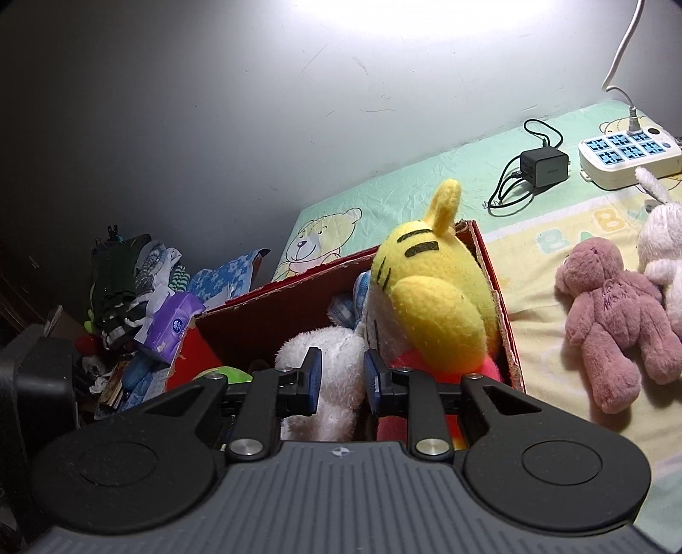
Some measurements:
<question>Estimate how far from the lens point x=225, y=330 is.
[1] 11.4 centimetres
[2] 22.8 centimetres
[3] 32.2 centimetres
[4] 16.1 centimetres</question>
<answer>[3]</answer>
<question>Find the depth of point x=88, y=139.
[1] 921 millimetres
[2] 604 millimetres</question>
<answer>[2]</answer>
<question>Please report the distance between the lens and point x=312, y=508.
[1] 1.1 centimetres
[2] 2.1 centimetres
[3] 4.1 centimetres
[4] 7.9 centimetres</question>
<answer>[3]</answer>
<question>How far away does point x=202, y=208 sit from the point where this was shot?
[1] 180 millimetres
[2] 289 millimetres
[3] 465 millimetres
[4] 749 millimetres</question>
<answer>[4]</answer>
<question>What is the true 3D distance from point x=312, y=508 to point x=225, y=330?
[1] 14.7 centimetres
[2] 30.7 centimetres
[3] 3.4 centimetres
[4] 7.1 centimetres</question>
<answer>[2]</answer>
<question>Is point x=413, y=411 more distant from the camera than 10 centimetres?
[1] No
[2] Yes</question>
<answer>[1]</answer>
